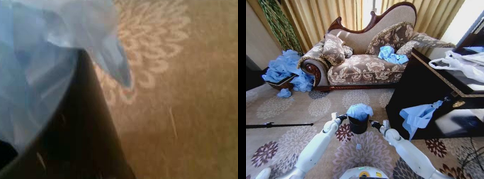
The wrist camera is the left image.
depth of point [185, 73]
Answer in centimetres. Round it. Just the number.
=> 55
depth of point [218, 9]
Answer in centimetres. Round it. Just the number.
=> 63
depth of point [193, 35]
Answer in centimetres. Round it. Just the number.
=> 61
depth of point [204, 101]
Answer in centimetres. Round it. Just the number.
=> 49
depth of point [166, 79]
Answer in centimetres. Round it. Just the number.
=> 55
